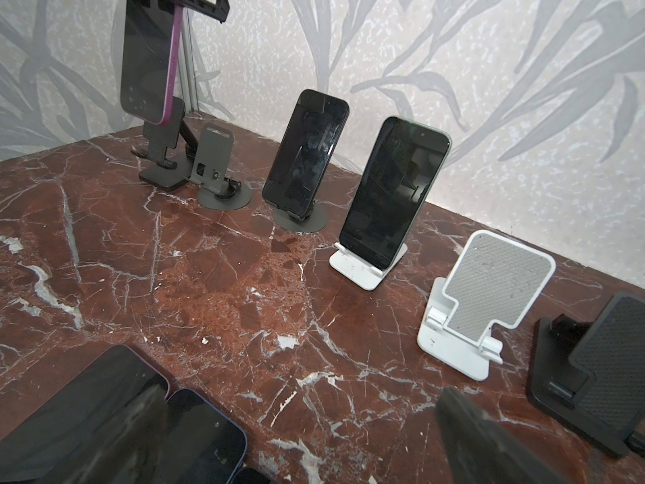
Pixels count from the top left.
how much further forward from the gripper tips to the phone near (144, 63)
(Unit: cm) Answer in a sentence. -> Ignoring sideways offset, the phone near (144, 63) is ahead of the fingertips along the gripper's axis by 23.3 centimeters.
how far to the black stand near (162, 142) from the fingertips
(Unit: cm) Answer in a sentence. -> The gap from the gripper tips to the black stand near (162, 142) is around 42.9 centimeters.
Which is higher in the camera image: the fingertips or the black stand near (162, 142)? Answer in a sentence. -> In the camera image, the black stand near (162, 142) appears higher than the fingertips.
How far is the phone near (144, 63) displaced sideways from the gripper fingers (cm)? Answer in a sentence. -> For the fingers to line up with the phone near (144, 63), the hand should shift 14.6 centimeters left.
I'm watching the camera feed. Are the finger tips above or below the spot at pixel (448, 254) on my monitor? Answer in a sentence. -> The finger tips appear below the spot at pixel (448, 254) in the image.
